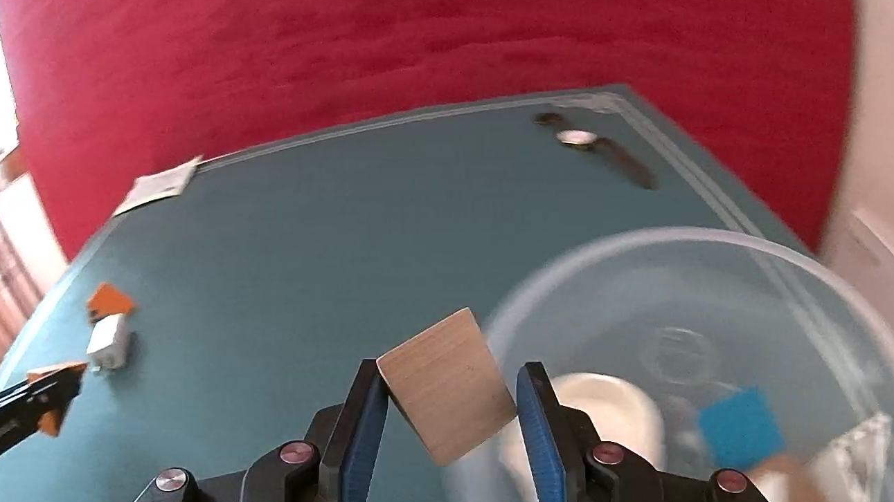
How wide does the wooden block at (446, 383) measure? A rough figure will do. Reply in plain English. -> That'd be about 3 centimetres.
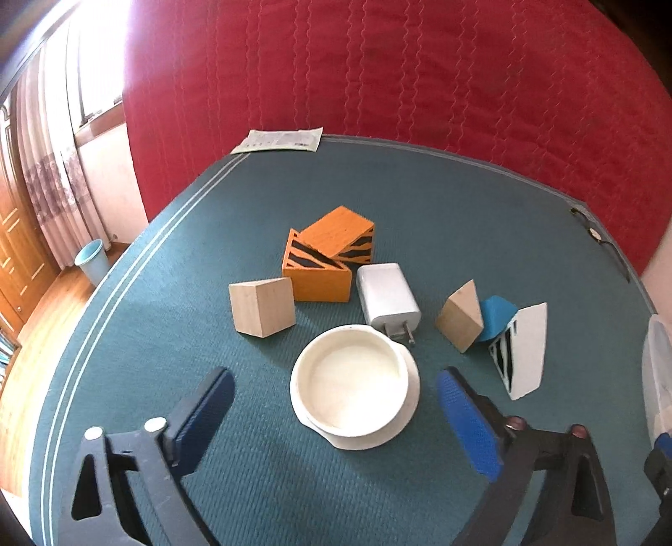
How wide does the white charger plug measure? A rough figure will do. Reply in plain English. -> That'd be about 3 centimetres.
